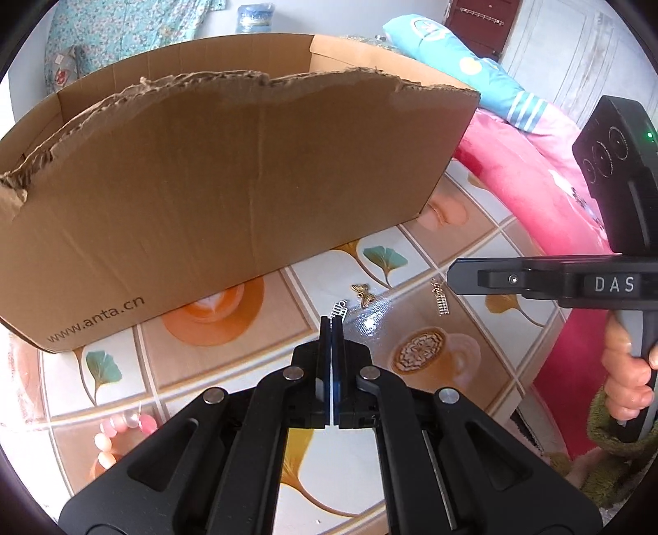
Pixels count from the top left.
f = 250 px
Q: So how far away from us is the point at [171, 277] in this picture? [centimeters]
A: 9.9 cm
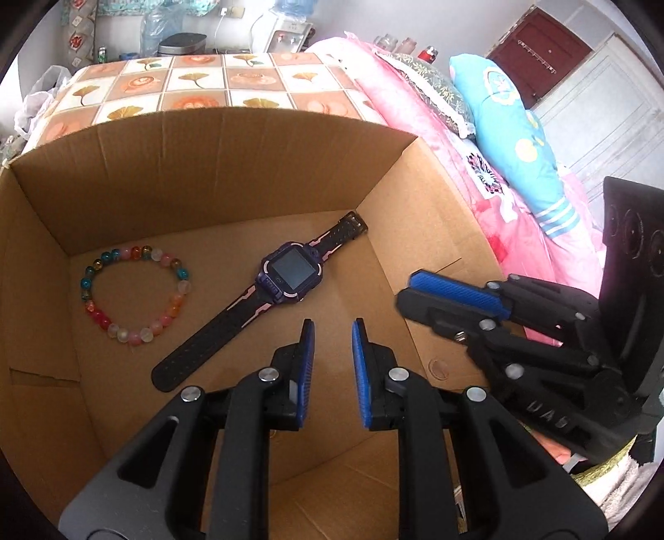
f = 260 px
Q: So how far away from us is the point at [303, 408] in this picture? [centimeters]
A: 7.2 cm
